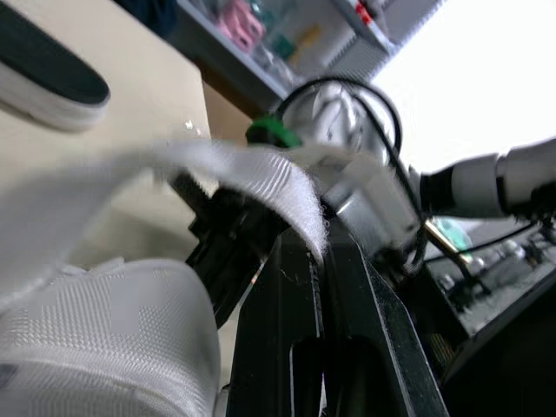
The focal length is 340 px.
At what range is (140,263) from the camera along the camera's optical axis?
0.373 feet

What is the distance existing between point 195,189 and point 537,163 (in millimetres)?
283

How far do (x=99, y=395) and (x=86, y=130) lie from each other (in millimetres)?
247

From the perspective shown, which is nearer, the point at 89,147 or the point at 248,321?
the point at 248,321

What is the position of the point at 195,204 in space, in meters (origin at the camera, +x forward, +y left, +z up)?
(0.178, 0.044, 0.002)

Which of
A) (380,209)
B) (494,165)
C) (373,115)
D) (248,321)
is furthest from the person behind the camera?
(494,165)

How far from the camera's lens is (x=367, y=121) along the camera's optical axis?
0.237 metres

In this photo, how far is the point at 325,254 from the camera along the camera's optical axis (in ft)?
0.238

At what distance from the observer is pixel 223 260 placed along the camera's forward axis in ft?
0.548

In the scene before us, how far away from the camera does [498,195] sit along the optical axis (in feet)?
0.978

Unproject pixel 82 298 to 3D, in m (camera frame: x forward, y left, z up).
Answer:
(0.097, 0.056, -0.026)

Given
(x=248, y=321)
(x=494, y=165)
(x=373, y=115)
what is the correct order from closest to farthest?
(x=248, y=321), (x=373, y=115), (x=494, y=165)

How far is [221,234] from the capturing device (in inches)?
6.78

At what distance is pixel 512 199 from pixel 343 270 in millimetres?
295

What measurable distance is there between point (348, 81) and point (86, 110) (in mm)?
195

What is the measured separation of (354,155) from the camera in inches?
5.54

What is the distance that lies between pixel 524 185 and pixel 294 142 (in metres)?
0.217

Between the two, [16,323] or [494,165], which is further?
[494,165]

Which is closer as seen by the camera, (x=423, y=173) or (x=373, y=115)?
(x=373, y=115)

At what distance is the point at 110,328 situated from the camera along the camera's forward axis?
0.092 metres

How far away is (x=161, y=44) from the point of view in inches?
22.19

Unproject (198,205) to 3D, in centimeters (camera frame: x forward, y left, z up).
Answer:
(17.8, 4.2, 0.2)
